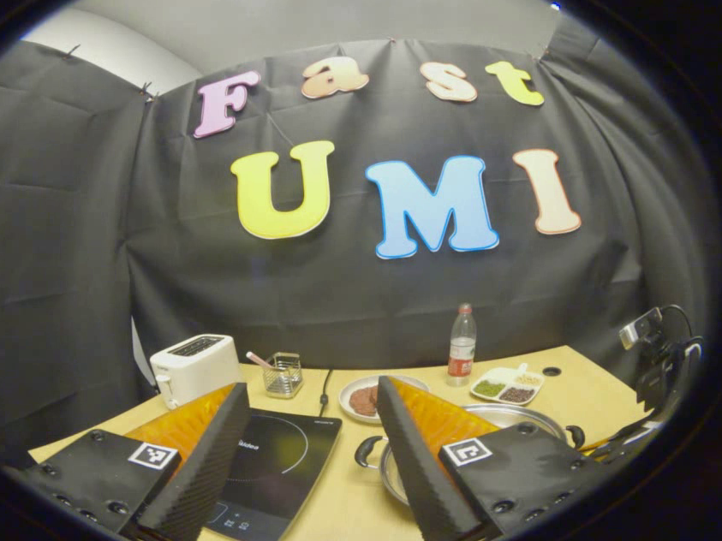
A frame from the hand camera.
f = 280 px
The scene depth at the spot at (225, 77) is 78 cm.
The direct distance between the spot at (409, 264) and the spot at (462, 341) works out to 29 cm.
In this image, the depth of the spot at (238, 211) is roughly 78 cm.
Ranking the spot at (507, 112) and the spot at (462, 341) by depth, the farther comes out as the spot at (507, 112).
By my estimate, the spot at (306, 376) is 74 cm from the camera.
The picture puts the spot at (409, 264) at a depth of 78 cm.
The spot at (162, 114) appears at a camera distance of 79 cm.
